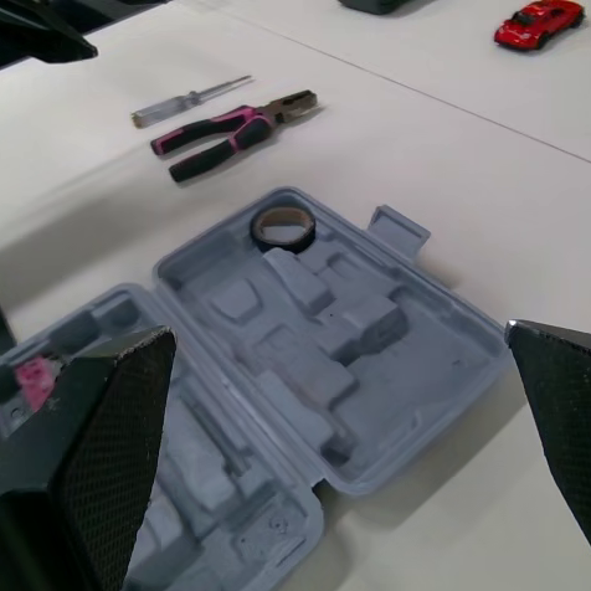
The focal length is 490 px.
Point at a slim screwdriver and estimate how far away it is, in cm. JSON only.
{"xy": [188, 103], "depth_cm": 48.6}
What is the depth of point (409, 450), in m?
0.22
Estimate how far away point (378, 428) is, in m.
0.24
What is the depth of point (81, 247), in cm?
37.4
